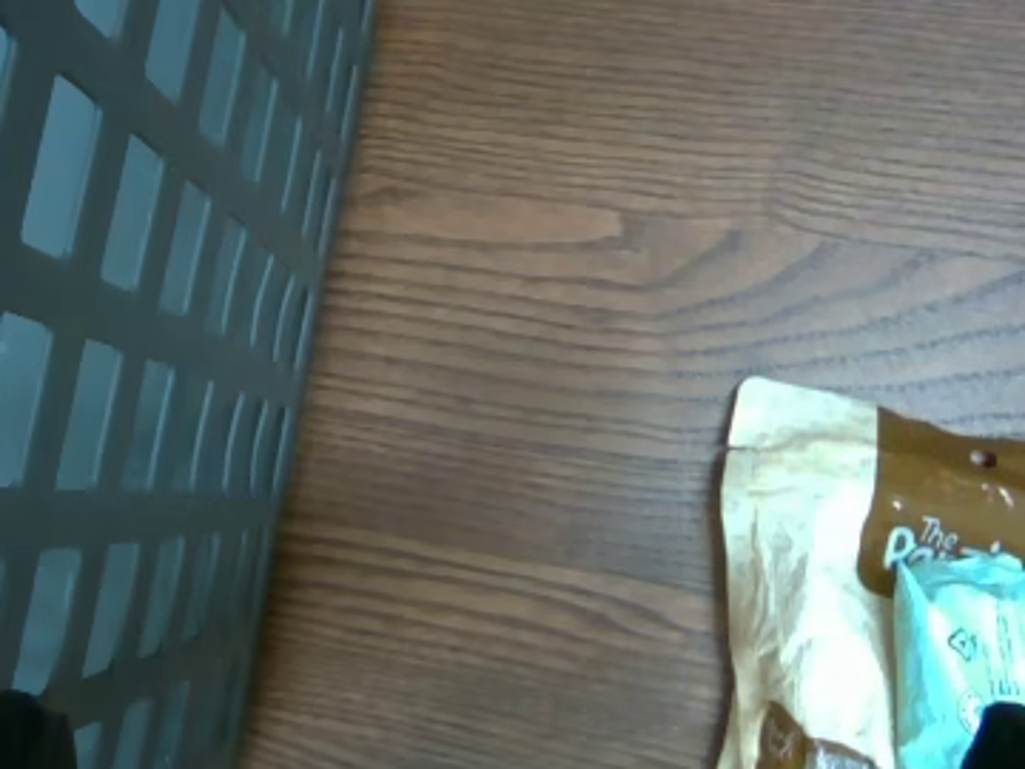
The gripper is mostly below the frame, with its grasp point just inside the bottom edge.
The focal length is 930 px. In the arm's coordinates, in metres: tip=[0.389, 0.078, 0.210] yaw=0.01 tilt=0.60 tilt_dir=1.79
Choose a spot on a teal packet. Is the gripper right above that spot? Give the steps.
Teal packet: at (1012, 636)
Going straight down, the gripper lands at: (586, 604)
Error right in the picture ≈ 0.116 m
Error up in the picture ≈ -0.004 m
Picture right, in the arm's axes = (cos(yaw), sin(yaw)) = (cos(0.01), sin(0.01)) = (1.000, 0.010)
Picture up, in the arm's axes = (-sin(yaw), cos(yaw)) = (-0.010, 1.000)
Move = error right × picture right + error up × picture up = 0.116 × (1.000, 0.010) + (-0.004) × (-0.010, 1.000) = (0.116, -0.003) m
Target = tip + move = (0.389, 0.078) + (0.116, -0.003) = (0.505, 0.075) m
Length of the move = √(0.116² + (-0.003)²) = 0.116 m
Lined up (within 0.02 m)? 0.116 ≥ 0.02, so no
